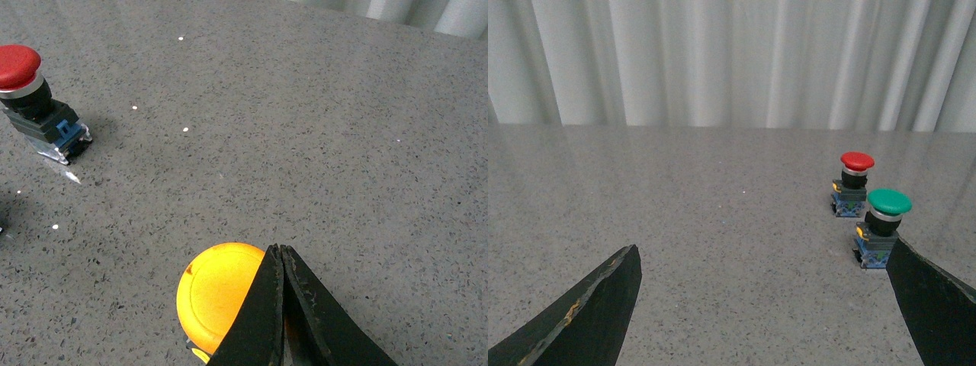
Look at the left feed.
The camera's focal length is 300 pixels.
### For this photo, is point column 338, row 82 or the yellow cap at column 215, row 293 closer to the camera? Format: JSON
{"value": "yellow cap at column 215, row 293"}

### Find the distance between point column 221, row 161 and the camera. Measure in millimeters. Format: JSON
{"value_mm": 233}

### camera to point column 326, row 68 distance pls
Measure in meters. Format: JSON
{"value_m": 0.301}

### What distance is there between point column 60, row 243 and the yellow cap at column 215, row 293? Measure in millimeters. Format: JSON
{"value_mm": 146}

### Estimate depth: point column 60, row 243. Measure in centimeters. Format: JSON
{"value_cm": 19.6}

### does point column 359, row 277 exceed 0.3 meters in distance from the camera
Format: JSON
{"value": false}

